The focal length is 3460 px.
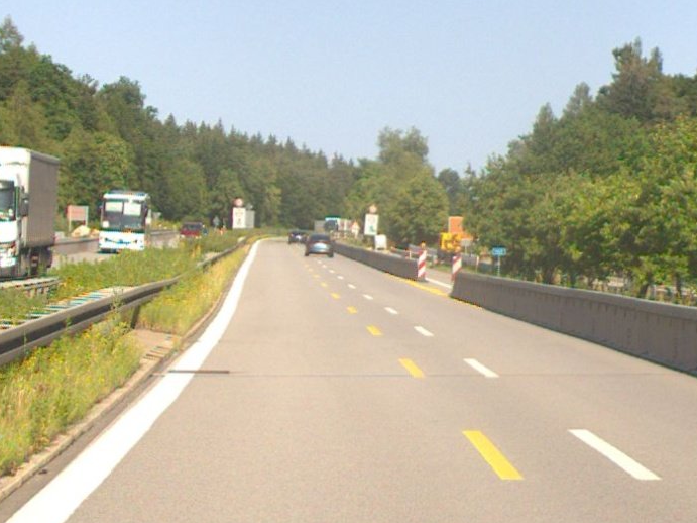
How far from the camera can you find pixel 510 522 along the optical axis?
1902cm

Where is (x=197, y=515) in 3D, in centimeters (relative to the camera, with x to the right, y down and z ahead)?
(-84, 140, 1922)

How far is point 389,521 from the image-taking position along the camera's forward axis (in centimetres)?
1911

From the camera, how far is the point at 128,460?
79.1ft

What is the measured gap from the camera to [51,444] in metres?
23.0

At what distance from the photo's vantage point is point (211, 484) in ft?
71.0

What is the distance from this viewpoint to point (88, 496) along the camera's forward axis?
68.1 ft

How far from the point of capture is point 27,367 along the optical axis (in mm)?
28540

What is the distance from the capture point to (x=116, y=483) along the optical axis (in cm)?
2185

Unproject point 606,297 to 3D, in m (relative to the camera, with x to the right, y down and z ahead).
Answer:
(4.44, 0.61, 59.50)

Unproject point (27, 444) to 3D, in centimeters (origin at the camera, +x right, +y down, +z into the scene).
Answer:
(-202, 115, 2182)

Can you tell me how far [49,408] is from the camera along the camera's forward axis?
25.0m
